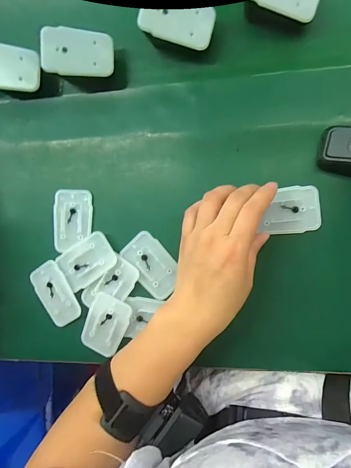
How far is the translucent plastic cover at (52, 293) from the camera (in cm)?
31.6
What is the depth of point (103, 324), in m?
0.306
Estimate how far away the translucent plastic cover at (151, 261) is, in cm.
30.9
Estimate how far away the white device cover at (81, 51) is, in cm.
28.6
